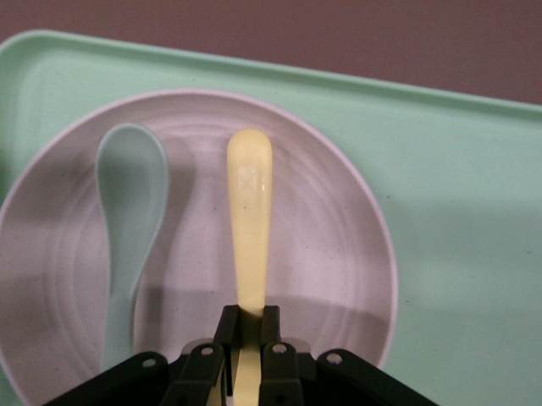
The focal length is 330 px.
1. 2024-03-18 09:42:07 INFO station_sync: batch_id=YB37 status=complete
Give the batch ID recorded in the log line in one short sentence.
The batch ID is YB37.
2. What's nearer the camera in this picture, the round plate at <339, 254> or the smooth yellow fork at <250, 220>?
the smooth yellow fork
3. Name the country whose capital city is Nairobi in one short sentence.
Nairobi is the capital of Kenya.
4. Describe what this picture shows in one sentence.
A black gripper holds a pale yellow utensil over a pinkish-lilac plate that has a grey-green spoon on it and sits on a mint green tray.
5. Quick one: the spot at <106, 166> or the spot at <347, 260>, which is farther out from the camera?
the spot at <347, 260>
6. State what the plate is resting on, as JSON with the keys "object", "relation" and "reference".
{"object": "plate", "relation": "on", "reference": "green tray"}
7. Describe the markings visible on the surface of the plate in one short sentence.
The plate has faint concentric rings.
